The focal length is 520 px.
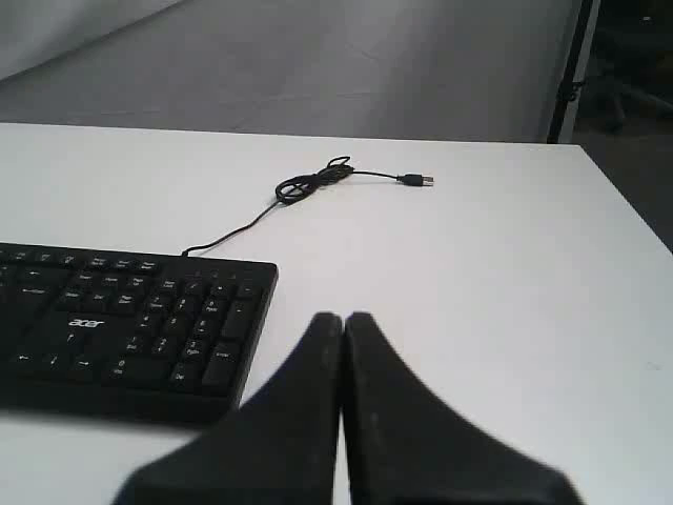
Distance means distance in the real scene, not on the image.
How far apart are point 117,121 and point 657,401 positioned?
1.060 m

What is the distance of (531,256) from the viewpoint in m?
0.464

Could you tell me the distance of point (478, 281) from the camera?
431 mm

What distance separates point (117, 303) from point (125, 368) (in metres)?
0.062

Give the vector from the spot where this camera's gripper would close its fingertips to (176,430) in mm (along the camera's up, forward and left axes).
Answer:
(-82, 183, 94)

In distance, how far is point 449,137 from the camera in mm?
1146

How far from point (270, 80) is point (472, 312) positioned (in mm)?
795

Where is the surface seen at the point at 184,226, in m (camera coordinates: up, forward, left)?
(0.005, 0.487, 0.141)

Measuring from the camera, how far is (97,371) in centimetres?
31.4

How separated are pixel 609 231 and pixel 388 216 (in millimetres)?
211

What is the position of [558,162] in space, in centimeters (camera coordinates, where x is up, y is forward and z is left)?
(8.4, 63.5, -27.2)

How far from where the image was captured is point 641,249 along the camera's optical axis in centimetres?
47.7

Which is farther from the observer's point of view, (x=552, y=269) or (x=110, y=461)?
(x=552, y=269)

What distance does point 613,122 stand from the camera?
8.980 feet

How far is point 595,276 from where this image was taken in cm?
44.3

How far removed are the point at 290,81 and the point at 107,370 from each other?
845 mm

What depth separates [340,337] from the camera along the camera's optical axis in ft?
0.333

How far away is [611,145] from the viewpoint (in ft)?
8.456

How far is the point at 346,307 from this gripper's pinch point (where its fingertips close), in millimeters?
279

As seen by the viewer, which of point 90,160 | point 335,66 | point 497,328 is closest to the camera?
point 497,328

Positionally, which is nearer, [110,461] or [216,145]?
[110,461]

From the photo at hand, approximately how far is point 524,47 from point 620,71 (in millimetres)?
1983

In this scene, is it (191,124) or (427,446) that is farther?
(191,124)

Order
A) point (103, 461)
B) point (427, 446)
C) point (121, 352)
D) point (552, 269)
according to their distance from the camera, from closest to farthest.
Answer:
point (427, 446) → point (103, 461) → point (121, 352) → point (552, 269)

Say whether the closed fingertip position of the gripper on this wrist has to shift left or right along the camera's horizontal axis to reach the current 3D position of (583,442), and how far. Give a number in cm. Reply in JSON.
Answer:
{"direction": "right", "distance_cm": 14.4}

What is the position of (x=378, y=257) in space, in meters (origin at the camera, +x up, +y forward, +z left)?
(-0.022, 0.455, -0.038)

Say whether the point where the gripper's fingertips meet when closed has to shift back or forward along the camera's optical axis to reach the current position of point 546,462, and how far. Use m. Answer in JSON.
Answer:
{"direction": "forward", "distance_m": 0.174}
